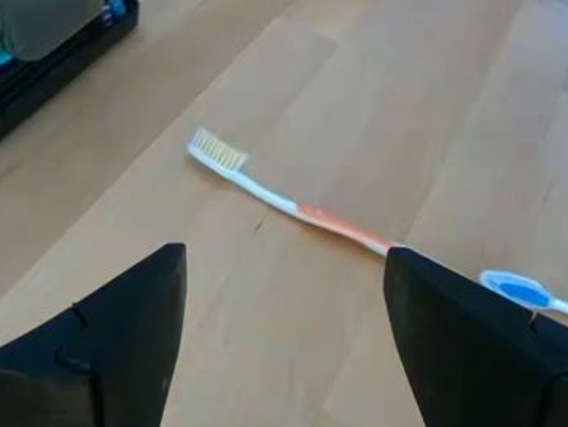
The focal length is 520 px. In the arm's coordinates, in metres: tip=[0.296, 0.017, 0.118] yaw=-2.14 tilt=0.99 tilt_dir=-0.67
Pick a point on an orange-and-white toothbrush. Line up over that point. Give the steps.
Orange-and-white toothbrush: pixel (212, 153)
Where the gripper would land: (218, 407)
Error right in the image ≈ -0.005 m
Error up in the image ≈ 0.127 m
Image right, in the arm's axes = (cos(yaw), sin(yaw)) = (cos(-2.14), sin(-2.14)) = (-0.539, -0.842)
Image up, in the arm's axes = (-sin(yaw), cos(yaw)) = (0.842, -0.539)
Move = error right · image right + error up · image up = -0.005 · (-0.539, -0.842) + 0.127 · (0.842, -0.539) = (0.110, -0.064) m
Goal = tip + move = (0.296, 0.017) + (0.110, -0.064) = (0.406, -0.047) m
Distance to move = √(0.110² + (-0.064)²) = 0.127 m
Lined up before moving (within 0.02 m)? 0.127 ≥ 0.02, so no
